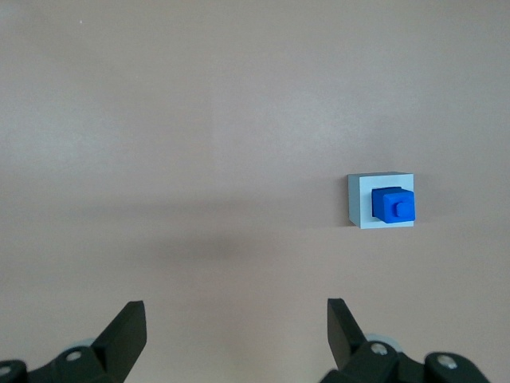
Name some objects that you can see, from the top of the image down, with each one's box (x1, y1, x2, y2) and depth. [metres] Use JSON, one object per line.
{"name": "light blue box", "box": [347, 172, 414, 229], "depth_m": 0.521}
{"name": "blue block", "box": [372, 187, 415, 223], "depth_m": 0.469}

